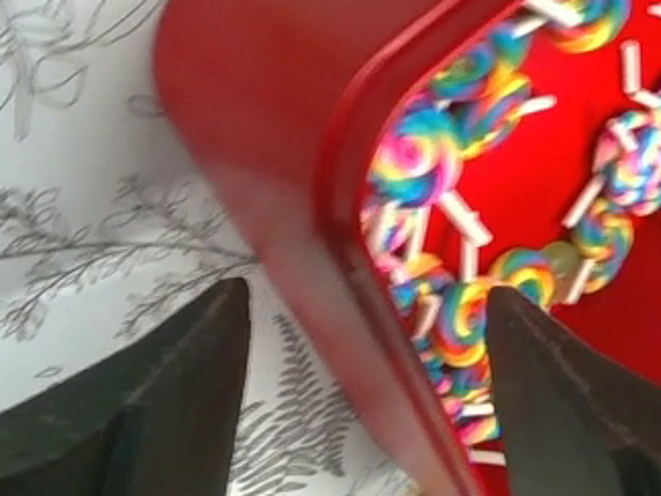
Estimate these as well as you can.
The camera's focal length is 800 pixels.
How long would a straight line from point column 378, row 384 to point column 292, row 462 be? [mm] 72 mm
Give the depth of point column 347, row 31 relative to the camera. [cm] 10.8 cm
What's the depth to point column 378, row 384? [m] 0.173 m
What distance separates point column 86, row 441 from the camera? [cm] 7.8 cm
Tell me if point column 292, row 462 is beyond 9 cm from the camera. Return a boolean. True
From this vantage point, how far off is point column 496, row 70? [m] 0.182 m
